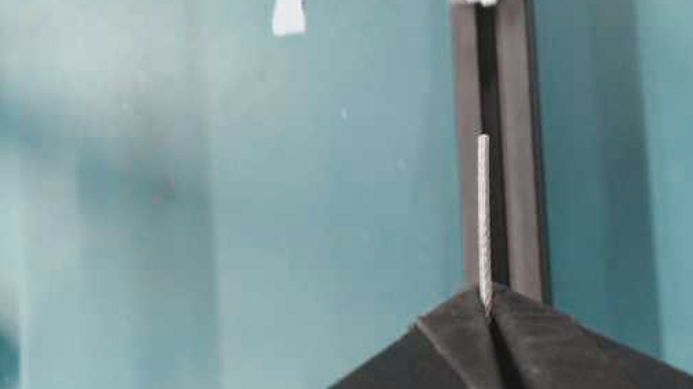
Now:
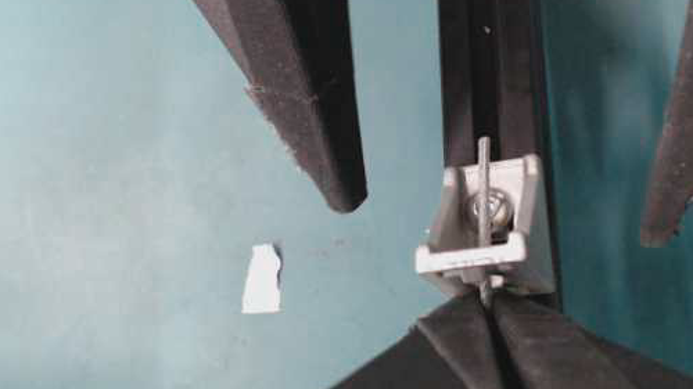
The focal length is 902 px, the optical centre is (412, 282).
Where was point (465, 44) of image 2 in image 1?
out of view
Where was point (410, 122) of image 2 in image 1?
out of view
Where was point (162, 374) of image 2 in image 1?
[206, 86]
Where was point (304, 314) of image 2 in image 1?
[325, 34]
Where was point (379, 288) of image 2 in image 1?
[387, 10]
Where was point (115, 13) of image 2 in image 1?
out of view
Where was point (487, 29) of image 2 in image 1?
out of view
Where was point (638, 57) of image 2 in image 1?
out of view
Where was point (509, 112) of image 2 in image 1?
out of view
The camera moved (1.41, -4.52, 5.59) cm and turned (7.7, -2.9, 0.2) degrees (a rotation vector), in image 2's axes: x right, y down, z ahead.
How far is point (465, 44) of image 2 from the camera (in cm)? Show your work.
Same point in image 1: out of view, so can't triangulate
Estimated depth ≈ 19.8 cm
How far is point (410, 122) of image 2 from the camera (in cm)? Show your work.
Same point in image 1: out of view, so can't triangulate
Estimated depth ≈ 22.6 cm
